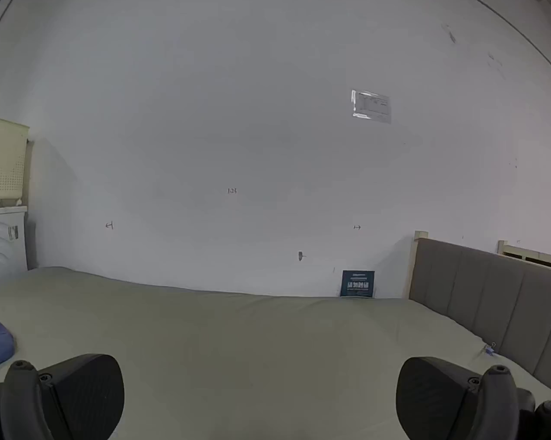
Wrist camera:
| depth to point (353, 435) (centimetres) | 31.2 |
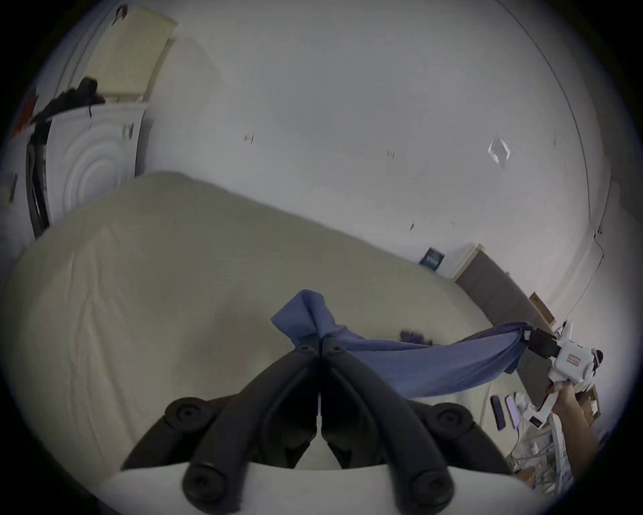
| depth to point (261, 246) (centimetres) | 54.8 |
